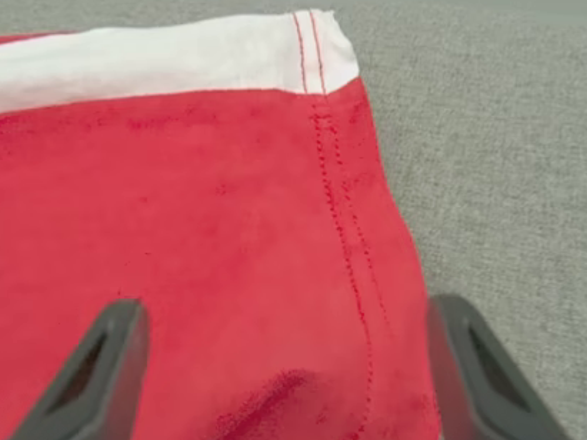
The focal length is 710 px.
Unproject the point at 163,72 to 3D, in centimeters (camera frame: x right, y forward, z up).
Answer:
(-3.7, 20.5, 4.3)

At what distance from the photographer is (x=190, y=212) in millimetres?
186

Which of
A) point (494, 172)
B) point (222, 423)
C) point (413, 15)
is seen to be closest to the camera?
point (222, 423)

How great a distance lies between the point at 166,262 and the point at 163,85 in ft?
0.187

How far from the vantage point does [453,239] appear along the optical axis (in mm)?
196

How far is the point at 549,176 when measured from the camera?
21.3 centimetres

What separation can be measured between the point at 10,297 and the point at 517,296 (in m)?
0.128

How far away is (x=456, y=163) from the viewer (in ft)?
0.712

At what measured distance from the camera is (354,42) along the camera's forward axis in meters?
0.271

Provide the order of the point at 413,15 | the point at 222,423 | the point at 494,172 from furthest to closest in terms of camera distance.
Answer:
the point at 413,15 > the point at 494,172 > the point at 222,423

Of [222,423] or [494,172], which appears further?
[494,172]

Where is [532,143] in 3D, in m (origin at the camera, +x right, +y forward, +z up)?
(0.074, 0.224, 0.023)

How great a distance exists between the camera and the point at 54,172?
0.196 metres

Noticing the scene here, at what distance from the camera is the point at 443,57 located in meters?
0.262

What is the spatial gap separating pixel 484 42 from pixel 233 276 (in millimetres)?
153

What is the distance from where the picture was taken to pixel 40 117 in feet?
0.665

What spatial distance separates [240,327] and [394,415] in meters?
0.039

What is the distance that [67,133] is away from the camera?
0.201m

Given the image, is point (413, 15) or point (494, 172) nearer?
point (494, 172)

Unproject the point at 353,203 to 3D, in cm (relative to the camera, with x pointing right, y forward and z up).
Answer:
(1.6, 18.8, 0.4)

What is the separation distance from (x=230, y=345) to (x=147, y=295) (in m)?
0.027

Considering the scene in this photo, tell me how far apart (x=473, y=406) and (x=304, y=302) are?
0.082 meters
